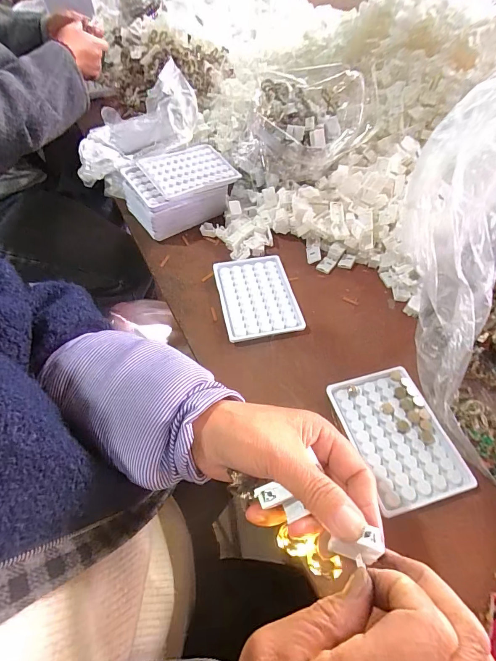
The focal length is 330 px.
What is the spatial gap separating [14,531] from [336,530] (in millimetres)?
179

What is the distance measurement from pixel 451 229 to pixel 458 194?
0.039 m

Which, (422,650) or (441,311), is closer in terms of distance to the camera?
(422,650)

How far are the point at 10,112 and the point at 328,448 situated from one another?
2.401 feet

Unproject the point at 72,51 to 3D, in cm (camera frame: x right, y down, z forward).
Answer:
(-35.3, -56.3, 67.5)

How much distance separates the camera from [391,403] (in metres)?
0.356

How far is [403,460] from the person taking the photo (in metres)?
0.323

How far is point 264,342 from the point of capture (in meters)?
0.409

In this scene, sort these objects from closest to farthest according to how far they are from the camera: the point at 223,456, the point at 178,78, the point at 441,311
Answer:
the point at 223,456 < the point at 441,311 < the point at 178,78

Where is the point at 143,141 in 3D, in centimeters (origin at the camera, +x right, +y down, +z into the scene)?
(-17.8, -32.0, 56.6)

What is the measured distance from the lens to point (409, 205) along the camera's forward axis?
0.375 m

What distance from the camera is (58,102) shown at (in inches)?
24.47

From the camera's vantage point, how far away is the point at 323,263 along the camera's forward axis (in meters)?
0.486

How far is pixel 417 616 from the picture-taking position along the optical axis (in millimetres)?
145

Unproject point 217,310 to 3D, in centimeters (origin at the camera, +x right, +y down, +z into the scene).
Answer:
(-3.9, -2.6, 43.3)

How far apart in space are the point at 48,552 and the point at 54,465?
0.177 feet

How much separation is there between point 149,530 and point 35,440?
6.64 inches

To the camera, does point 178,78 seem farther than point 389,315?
Yes

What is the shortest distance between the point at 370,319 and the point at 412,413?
132 millimetres

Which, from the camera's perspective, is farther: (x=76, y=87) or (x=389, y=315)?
(x=76, y=87)

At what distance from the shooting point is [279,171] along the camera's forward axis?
20.82 inches

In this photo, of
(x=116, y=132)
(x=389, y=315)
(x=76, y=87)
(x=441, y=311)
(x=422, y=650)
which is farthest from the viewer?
(x=76, y=87)

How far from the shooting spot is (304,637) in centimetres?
16.1
